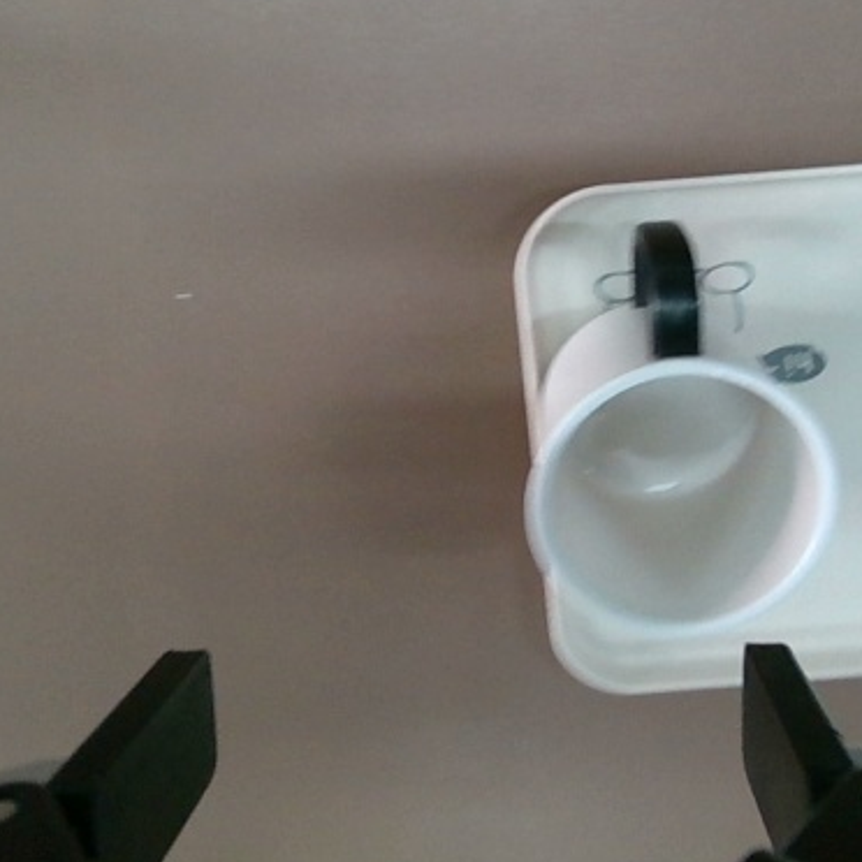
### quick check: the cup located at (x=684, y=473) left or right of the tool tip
right

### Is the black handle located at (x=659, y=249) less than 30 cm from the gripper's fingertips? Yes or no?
Yes.

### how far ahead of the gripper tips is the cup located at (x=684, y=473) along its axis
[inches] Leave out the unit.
7.9

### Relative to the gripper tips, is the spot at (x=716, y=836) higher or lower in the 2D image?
Lower.

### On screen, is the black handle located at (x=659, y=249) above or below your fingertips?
Above.

